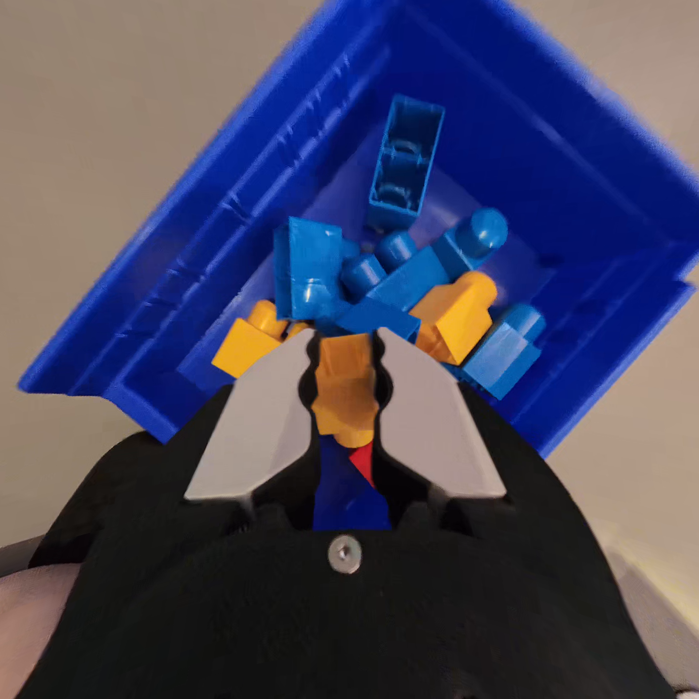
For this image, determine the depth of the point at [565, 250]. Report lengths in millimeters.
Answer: It's roughly 211 mm from the lens.
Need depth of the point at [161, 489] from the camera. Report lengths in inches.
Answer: It's about 2.5 in away.
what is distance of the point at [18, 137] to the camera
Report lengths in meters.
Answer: Approximately 0.231 m.
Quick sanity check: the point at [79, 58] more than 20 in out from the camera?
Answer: no
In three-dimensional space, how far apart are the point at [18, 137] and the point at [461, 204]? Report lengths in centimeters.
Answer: My estimate is 35.3 cm.
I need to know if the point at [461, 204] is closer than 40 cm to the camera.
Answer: yes
